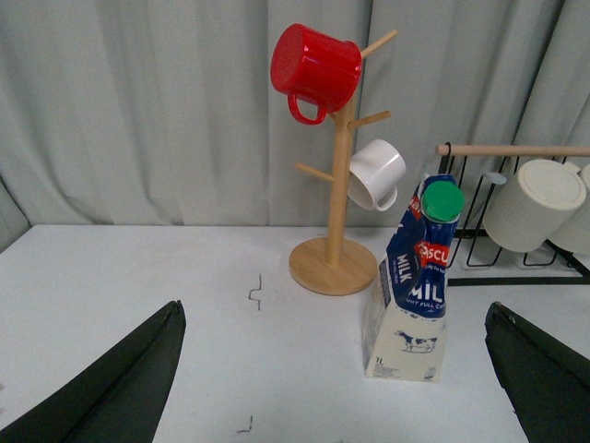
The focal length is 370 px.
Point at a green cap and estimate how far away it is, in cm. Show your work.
Pixel: (443, 200)
Endpoints: (424, 192), (460, 210)
Size in pixels = √((460 - 424)² + (210 - 192)²) = 40 px
Actual size ≈ 3.0 cm
Depth = focal length × actual size / size in pixels = 370 × 3.0 / 40 = 27.8 cm
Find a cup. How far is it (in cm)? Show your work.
Pixel: (314, 66)
Endpoints: (297, 120), (326, 35)
Size in pixels = √((326 - 297)² + (120 - 35)²) = 90 px
Actual size ≈ 8.3 cm
Depth = focal length × actual size / size in pixels = 370 × 8.3 / 90 = 34.1 cm
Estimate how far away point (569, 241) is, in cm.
47.3
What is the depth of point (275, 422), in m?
0.336
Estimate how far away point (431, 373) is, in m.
0.363
